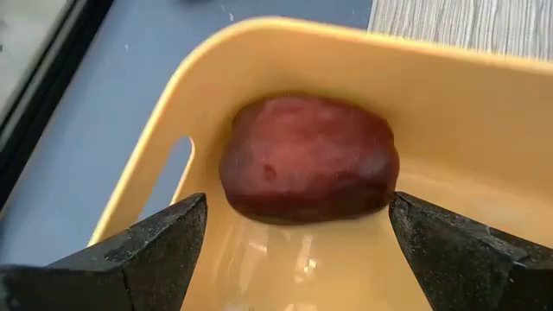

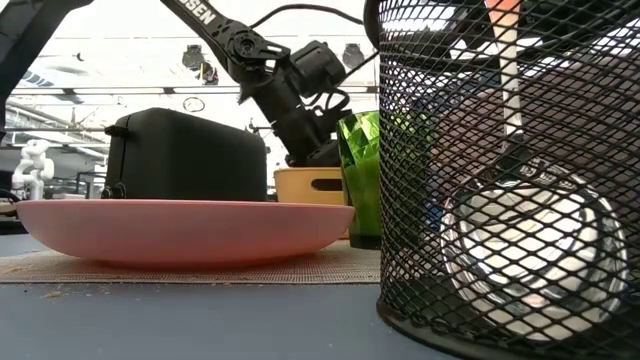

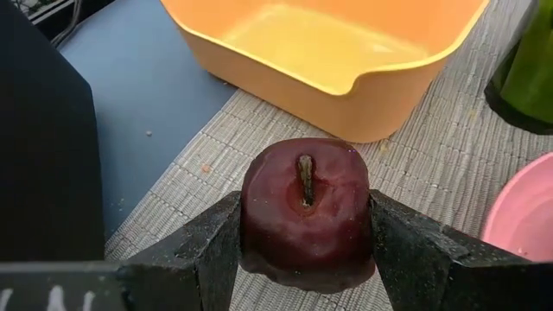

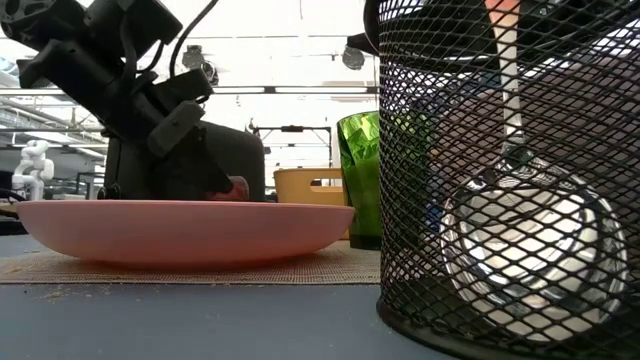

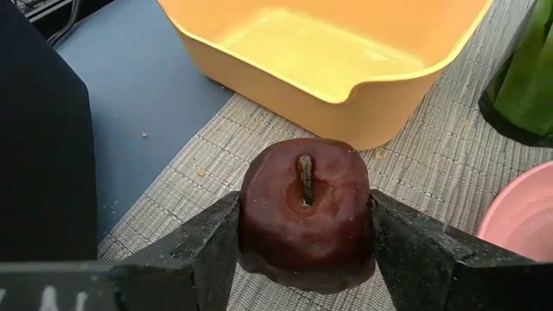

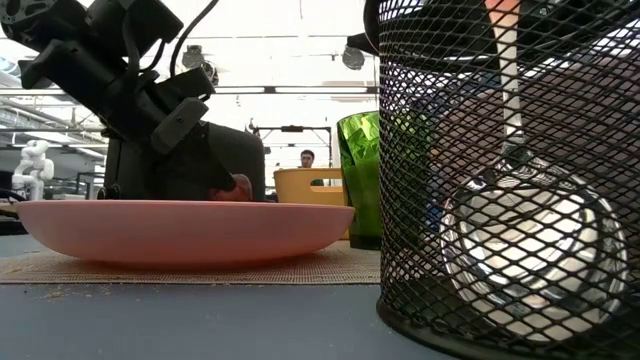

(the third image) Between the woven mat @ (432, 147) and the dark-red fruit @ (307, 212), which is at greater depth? The woven mat
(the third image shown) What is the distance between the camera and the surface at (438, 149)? ~7.1 inches
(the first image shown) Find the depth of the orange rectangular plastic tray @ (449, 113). ~4.2 inches
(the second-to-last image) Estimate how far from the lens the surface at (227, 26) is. ~10.2 inches
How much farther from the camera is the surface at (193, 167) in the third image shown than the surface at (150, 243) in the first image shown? 4.6 inches
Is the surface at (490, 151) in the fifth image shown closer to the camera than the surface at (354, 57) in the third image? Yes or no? Yes
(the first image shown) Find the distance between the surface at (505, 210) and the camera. ~5.2 inches
